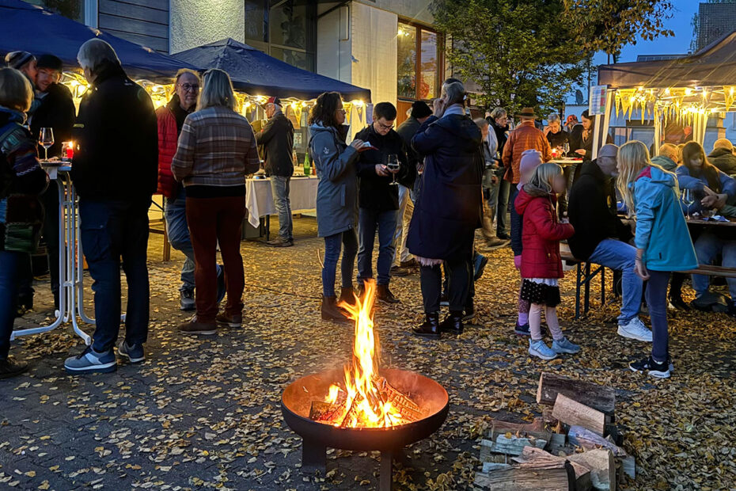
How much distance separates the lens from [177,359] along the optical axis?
5199mm

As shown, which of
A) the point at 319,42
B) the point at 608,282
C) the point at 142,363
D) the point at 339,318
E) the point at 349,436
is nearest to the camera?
the point at 349,436

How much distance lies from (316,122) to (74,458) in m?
3.43

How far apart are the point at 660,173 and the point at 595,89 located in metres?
6.34

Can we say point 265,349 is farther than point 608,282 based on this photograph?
No

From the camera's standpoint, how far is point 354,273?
8.98m

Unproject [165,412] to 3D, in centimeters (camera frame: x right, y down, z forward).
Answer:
(-124, 103, 418)

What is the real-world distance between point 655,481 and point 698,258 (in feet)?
14.7

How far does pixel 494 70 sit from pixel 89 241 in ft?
52.3

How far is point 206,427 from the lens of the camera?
398 centimetres

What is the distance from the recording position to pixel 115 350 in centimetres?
539

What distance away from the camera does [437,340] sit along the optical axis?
582 centimetres

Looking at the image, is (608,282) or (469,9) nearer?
(608,282)

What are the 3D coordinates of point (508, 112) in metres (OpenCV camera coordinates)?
(3.93, -3.73, 19.03)

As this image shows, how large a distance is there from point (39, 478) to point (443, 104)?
406cm

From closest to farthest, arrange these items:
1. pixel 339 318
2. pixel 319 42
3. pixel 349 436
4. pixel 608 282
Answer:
pixel 349 436
pixel 339 318
pixel 608 282
pixel 319 42

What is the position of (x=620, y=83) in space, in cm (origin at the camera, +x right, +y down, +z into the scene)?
(390, -250, 1051)

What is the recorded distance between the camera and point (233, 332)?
5.95 m

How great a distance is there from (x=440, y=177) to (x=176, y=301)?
10.2 feet

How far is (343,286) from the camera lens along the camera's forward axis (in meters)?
6.50

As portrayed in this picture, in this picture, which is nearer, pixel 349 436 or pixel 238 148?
pixel 349 436

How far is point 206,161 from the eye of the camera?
17.9 feet

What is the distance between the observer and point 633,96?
473 inches
